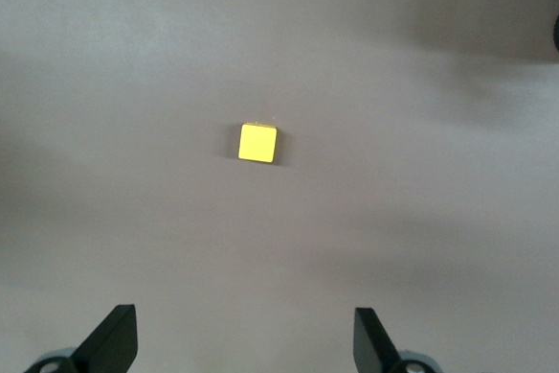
Q1. Please report the up or down distance, in the wrist camera image, between the gripper's pointing line and the block near 257,142.
A1. That's 0.073 m up, gripper frame.

